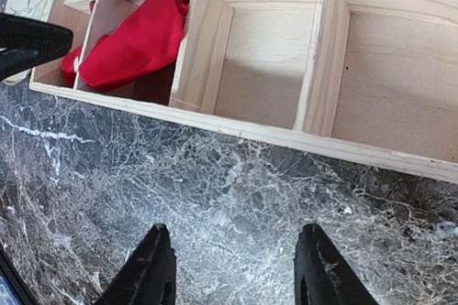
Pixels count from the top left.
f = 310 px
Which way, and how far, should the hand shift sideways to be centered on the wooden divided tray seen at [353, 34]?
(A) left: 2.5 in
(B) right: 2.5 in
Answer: B
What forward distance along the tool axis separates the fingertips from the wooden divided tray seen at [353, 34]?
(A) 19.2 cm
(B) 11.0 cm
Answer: B
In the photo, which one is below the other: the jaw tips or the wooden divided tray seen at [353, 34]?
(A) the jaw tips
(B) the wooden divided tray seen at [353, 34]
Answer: A
